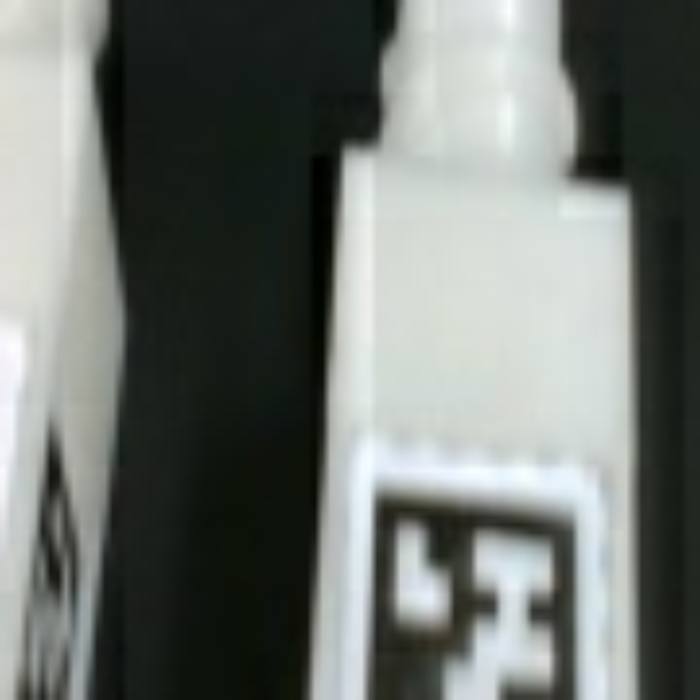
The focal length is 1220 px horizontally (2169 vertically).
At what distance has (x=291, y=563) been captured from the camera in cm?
14.8

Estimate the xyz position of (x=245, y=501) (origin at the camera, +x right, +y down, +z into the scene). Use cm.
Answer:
(-1.3, 1.0, 15.0)

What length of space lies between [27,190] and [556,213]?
54 mm

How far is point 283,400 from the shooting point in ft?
0.506

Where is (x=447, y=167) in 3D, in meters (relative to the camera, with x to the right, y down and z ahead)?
(0.010, -0.011, 0.129)

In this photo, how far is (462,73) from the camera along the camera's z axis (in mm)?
140

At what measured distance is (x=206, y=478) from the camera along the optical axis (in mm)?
150

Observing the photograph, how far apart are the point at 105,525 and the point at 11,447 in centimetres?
3.0

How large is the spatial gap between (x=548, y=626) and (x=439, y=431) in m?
0.015

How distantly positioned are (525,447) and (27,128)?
55 millimetres

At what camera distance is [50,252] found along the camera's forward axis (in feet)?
0.410

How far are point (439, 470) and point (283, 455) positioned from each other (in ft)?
0.125

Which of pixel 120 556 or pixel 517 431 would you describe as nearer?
pixel 517 431

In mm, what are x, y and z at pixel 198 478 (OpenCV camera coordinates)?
(-19, 9, 150)

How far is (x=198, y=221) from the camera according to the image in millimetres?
161

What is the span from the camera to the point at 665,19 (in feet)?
0.575

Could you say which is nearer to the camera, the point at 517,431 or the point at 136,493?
the point at 517,431

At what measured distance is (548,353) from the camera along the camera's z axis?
0.122m

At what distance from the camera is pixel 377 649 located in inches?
4.41
